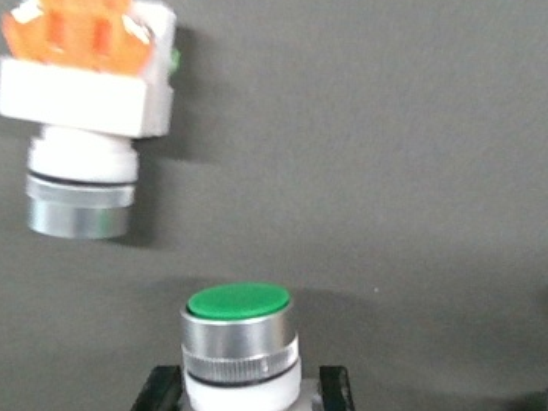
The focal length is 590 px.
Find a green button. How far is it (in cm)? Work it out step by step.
Location: (238, 302)
Edges: (189, 302), (288, 302)
Span in the image = 288 - 189 = 99 px
Actual span ≈ 2.4 cm
Distance = focal length × actual span / span in the image = 590 × 2.4 / 99 = 14.3 cm
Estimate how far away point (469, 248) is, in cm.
17.5
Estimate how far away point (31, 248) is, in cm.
18.1
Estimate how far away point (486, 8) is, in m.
0.165
